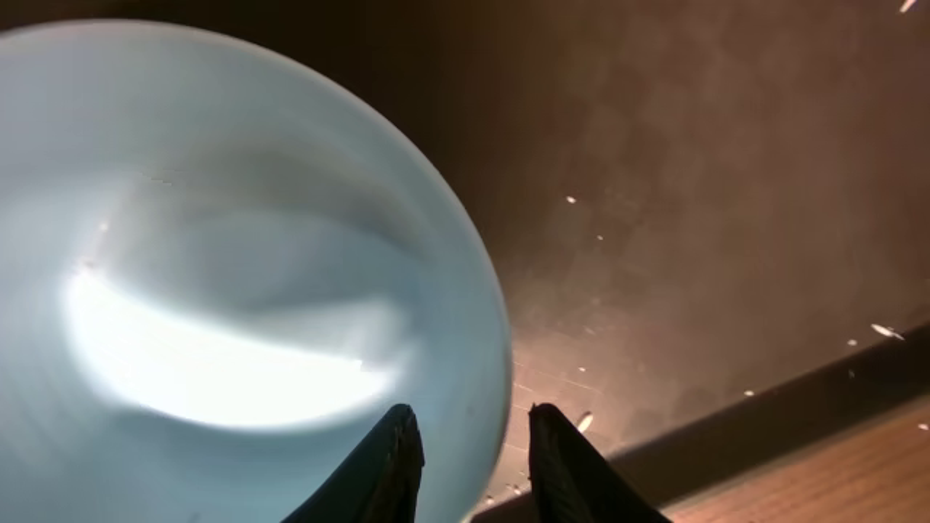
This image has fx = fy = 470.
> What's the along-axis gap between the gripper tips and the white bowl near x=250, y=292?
31 mm
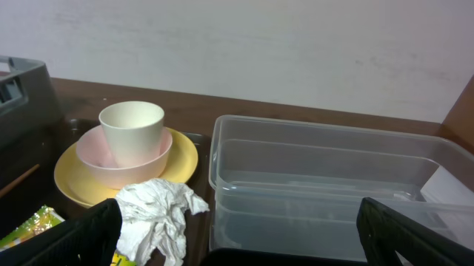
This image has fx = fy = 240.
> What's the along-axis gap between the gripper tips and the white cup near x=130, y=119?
227 mm
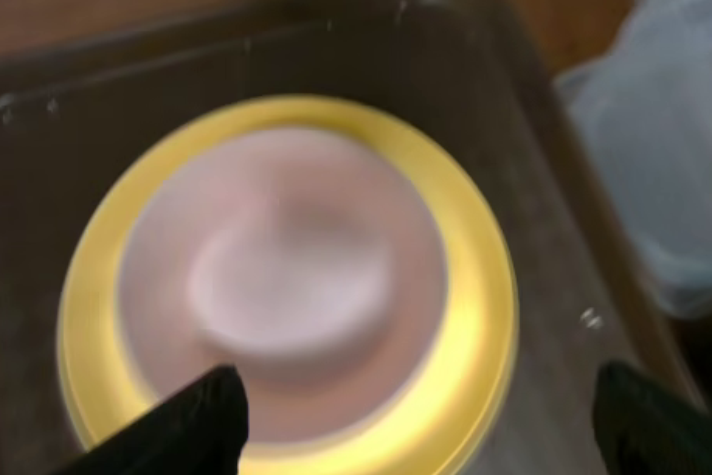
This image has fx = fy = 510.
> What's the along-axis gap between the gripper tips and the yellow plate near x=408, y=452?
78 mm
